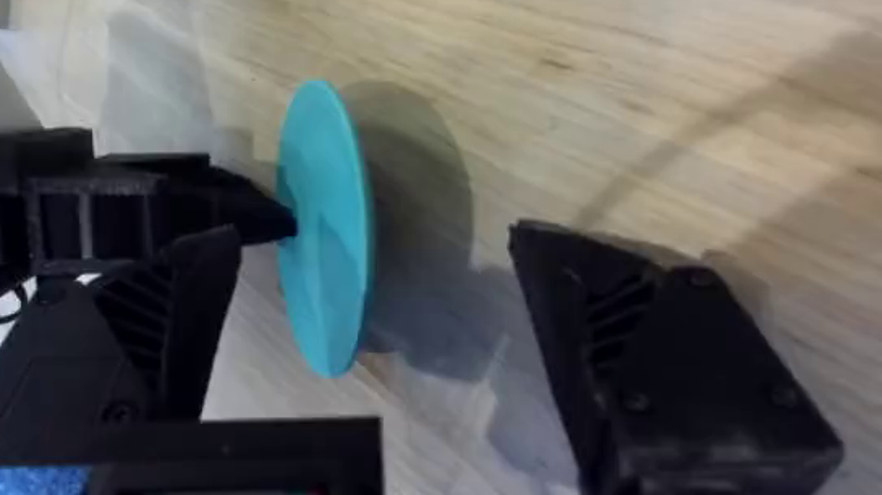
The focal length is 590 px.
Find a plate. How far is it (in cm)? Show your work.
Position in the image: (329, 228)
Edges: (321, 81), (328, 377)
Span in the image = √((328 - 321)² + (377 - 81)²) = 296 px
Actual span ≈ 11.0 cm
Depth = focal length × actual span / span in the image = 590 × 11.0 / 296 = 21.9 cm
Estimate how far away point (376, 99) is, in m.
0.248
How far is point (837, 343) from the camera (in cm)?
15.4
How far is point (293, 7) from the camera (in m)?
0.277
